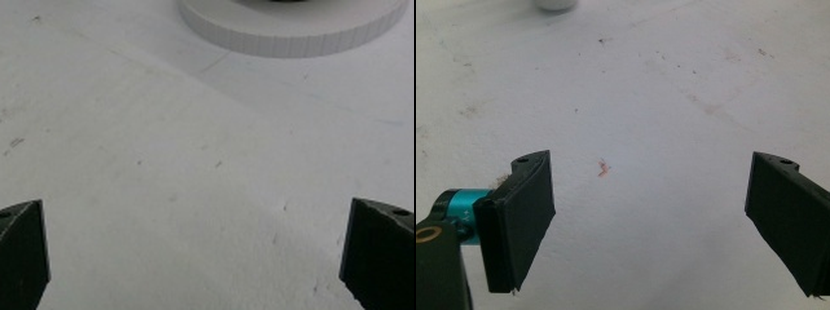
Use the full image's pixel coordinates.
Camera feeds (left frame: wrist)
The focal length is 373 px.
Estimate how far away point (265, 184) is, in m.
0.192
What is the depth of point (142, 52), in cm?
26.7
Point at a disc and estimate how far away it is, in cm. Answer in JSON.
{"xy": [293, 21], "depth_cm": 24.4}
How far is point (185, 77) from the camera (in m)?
0.245
